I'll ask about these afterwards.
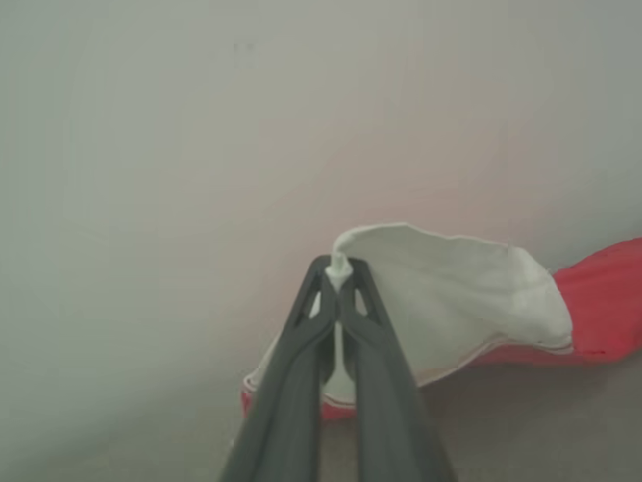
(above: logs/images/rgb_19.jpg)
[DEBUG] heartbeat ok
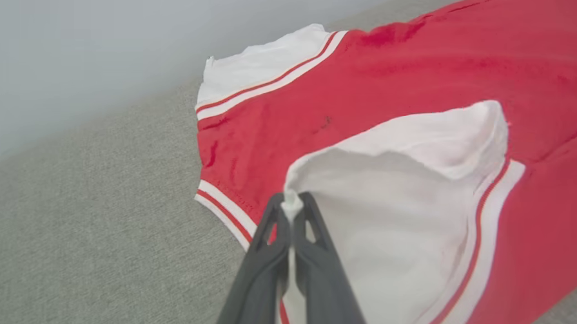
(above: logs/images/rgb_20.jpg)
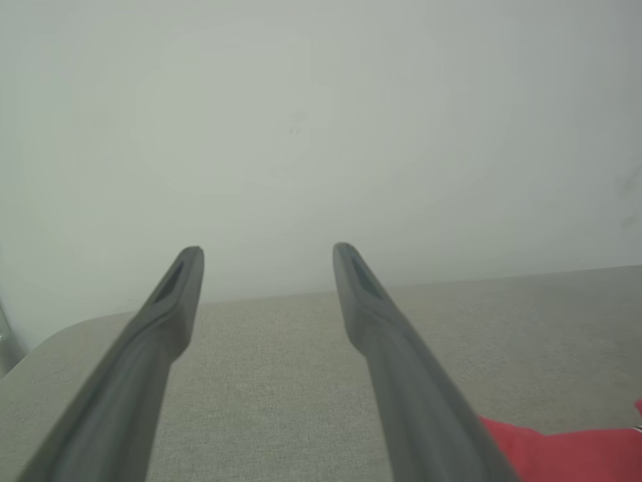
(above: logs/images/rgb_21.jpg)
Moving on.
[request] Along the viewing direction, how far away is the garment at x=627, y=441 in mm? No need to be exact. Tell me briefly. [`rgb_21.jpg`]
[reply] 244 mm or so.
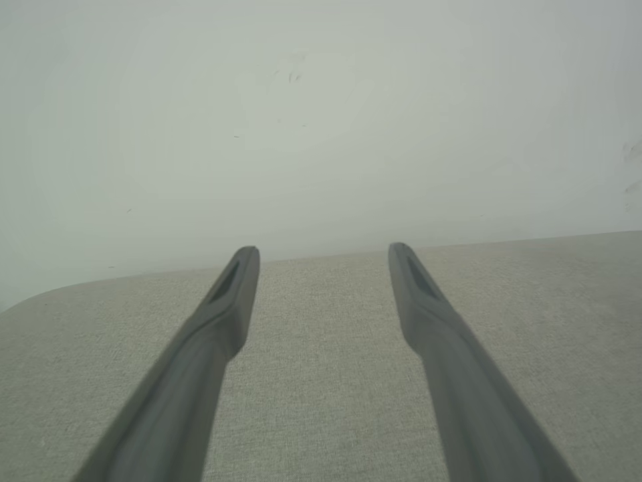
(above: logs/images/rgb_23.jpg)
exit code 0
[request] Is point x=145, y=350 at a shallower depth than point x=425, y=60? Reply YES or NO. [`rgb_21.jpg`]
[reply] YES.
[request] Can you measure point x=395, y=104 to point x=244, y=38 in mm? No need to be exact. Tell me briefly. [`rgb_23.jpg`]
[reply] roughly 276 mm
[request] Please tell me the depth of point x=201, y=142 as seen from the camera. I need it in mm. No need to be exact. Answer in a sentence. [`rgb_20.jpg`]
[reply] It's 267 mm away.
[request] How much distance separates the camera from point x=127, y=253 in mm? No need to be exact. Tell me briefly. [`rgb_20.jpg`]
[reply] Somewhere near 215 mm.
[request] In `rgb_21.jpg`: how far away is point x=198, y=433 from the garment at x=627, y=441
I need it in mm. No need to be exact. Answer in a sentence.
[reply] I get 327 mm.
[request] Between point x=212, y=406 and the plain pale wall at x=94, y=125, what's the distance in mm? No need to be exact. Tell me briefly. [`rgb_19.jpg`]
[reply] Estimated: 274 mm.
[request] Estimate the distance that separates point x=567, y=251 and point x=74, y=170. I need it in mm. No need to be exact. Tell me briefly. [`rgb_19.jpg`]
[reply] Approximately 617 mm.
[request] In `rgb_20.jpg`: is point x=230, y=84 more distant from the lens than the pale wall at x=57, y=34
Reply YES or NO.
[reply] NO.
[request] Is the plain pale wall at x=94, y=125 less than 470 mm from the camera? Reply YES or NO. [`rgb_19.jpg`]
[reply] YES.
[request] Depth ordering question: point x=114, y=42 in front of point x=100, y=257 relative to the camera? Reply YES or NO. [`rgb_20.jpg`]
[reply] NO.
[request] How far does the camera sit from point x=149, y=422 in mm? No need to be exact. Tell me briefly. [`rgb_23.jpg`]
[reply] 61 mm, roughly.
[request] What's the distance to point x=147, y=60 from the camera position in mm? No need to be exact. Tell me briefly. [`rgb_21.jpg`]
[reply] Somewhere near 535 mm.
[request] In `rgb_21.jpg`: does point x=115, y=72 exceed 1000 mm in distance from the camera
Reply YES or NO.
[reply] NO.
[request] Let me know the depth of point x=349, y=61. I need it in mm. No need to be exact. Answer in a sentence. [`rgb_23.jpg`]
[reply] That's 540 mm.
